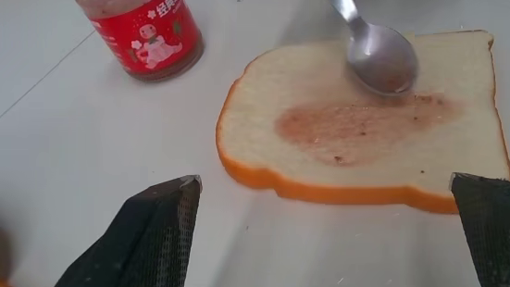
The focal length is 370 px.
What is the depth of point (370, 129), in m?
0.175
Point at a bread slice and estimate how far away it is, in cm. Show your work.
Position in the image: (303, 133)
Edges: (216, 141), (498, 119)
Apparent size = √((498 - 216)² + (141 - 119)²) = 283 px
True size ≈ 13.3 cm
Depth = focal length × true size / apparent size = 370 × 13.3 / 283 = 17.4 cm
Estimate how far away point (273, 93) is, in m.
0.201
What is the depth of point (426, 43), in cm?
20.1
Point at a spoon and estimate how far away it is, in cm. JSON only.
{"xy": [381, 56], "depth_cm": 16.7}
